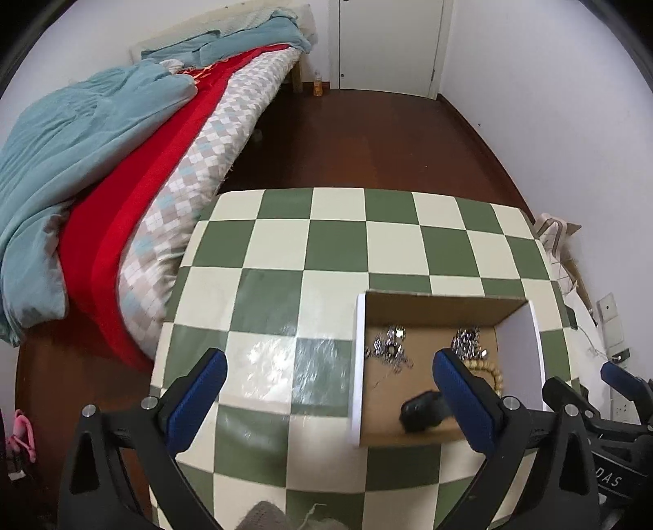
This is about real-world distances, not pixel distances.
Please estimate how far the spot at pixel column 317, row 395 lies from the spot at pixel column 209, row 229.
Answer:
Around 10.2 inches.
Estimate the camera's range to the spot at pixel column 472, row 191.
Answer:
Around 40.1 inches.
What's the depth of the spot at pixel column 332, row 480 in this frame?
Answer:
Around 6.9 inches.
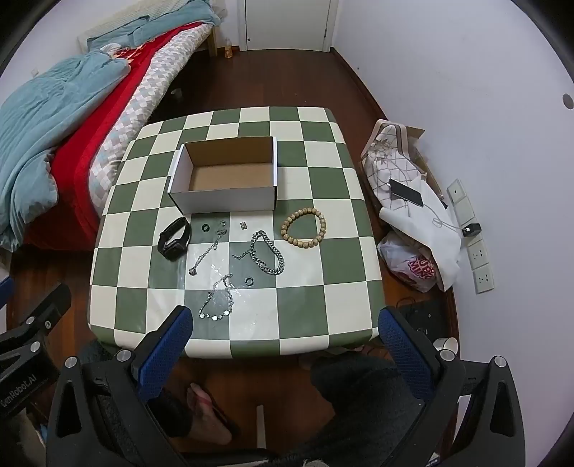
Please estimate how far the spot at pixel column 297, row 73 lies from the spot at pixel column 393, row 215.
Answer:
Around 57.4 inches.
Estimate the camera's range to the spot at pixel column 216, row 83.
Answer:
Around 50.3 inches.
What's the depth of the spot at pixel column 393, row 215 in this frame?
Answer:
Around 26.3 inches.
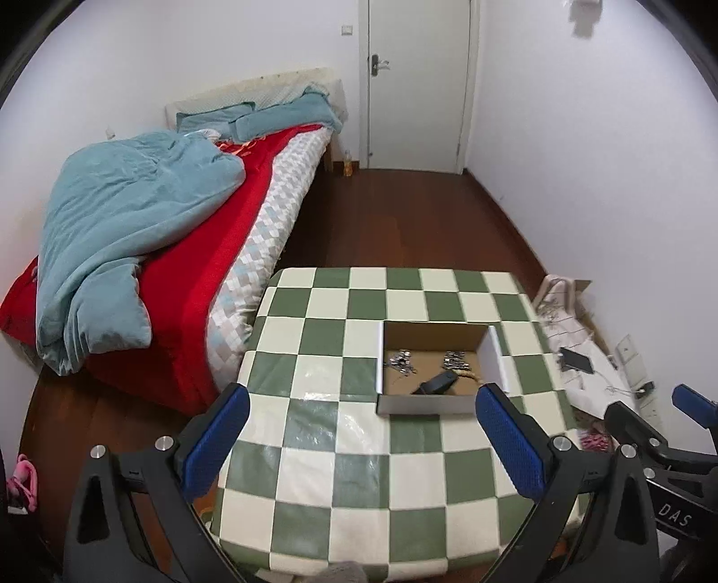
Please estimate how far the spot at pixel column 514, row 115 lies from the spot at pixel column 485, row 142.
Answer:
Around 18.8 inches.
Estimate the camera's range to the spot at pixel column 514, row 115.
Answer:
Around 46.5 inches.
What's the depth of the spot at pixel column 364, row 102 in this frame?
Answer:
Around 68.2 inches.
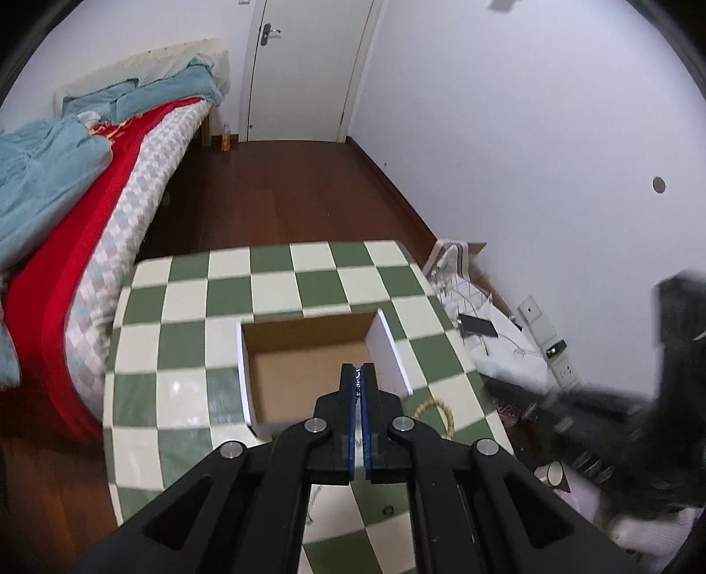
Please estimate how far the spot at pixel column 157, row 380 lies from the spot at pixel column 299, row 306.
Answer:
Around 9.4 inches.
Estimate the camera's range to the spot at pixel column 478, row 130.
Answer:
Around 34.3 inches.
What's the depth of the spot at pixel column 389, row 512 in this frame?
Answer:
Around 9.6 inches.
